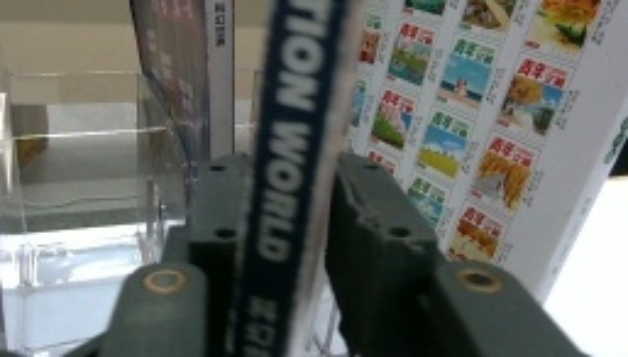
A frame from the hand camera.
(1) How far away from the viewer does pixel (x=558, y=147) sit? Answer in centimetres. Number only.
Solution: 23.4
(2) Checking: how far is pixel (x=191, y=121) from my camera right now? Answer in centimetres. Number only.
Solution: 17.7
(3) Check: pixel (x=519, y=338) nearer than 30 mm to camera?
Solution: No
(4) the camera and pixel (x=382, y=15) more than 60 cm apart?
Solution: No
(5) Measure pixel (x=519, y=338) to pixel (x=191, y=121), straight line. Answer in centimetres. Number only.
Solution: 13.5
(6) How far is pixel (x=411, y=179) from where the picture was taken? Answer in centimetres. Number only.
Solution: 29.1
